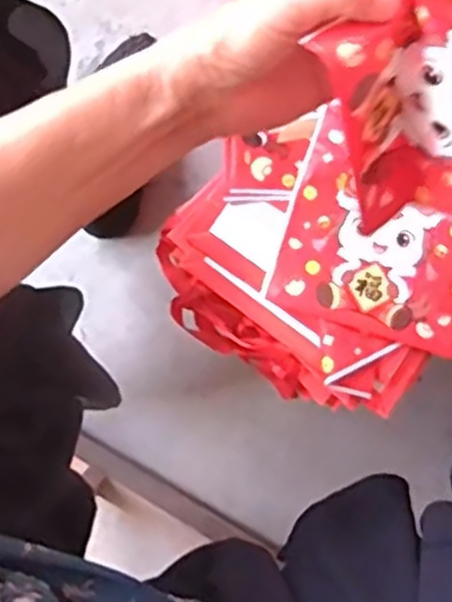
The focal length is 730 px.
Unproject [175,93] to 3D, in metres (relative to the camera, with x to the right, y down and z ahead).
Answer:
(-0.024, -0.096, 0.331)

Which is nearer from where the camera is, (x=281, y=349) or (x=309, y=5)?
(x=309, y=5)

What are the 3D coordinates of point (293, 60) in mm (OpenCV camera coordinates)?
(32, -114, 332)

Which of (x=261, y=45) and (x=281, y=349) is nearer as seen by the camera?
(x=261, y=45)

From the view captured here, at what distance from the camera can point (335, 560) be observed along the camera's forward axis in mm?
445

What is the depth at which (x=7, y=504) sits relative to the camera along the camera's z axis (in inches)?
17.64

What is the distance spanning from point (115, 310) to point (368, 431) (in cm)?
30.1

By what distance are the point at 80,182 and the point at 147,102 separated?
0.156 ft

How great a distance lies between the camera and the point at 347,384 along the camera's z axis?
0.529 m

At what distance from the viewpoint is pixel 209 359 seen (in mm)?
811

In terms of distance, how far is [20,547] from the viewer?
1.261 ft

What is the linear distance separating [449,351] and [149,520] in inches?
15.46

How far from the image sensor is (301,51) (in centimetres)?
32.8

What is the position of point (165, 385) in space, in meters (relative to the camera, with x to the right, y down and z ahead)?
(-0.062, 0.083, 0.808)

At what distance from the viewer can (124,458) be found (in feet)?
2.598

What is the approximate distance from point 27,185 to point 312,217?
0.881ft

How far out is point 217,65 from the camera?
0.325 metres

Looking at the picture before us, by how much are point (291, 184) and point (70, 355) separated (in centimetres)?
21.9

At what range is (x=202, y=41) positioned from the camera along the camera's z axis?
0.325 meters

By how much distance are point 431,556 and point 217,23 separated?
0.286 metres
